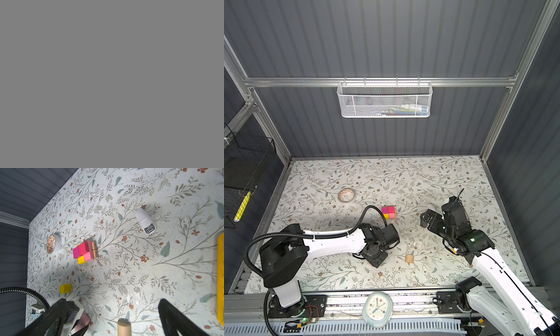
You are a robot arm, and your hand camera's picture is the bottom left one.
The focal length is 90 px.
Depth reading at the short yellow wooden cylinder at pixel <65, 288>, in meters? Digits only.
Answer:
0.343
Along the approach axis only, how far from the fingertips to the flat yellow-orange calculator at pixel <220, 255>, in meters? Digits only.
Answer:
0.072
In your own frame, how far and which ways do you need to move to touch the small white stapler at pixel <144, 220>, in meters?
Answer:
0.068 right / 0.050 up / 0.137 forward
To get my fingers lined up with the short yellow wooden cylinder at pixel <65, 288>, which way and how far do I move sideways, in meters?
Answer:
0.170 left
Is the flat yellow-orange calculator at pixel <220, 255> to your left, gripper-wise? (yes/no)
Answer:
no
